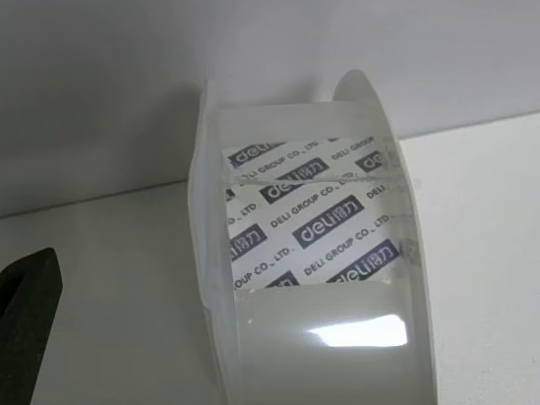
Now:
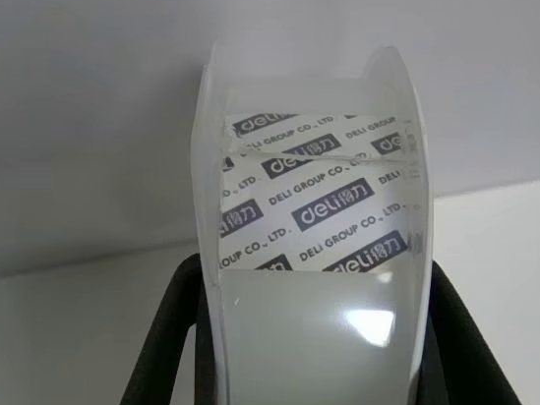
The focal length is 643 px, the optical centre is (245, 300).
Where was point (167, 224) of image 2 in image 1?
[140, 159]
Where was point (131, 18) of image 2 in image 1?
out of view
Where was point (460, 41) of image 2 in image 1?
out of view
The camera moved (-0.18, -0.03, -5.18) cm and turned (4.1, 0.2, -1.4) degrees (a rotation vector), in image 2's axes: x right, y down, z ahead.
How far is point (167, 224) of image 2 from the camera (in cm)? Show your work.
Same point in image 1: (140, 159)
Lens distortion: small
With the camera's turn undone = (140, 159) rotated by (-4.1, -0.2, 1.4) degrees = (142, 204)
Shift in x = 142 - 167 = -25 px
Pixels from centre = 142 - 245 = -103 px
Depth = (focal length · move right - pixels from centre · move ahead) / shift = (643 · (-0.18) - (-103) · (-5.18)) / (-25) = (-115.74 - 533.54) / (-25) = -649.28 / (-25) = 26.0 cm
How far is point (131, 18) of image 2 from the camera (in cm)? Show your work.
Same point in image 1: out of view, so can't triangulate
Depth by eye ≈ 14.6 cm
